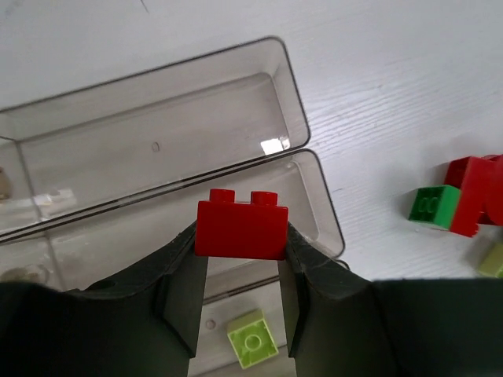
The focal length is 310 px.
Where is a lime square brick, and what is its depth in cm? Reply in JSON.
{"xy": [253, 345], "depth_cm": 24.3}
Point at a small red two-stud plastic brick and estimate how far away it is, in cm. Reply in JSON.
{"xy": [241, 228], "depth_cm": 11.8}
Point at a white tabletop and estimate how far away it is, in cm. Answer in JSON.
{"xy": [393, 78], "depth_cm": 27.3}
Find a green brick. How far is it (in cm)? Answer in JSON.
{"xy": [431, 206], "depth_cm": 24.4}
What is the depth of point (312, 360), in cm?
7.0
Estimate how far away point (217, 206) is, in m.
0.118
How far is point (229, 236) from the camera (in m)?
0.117
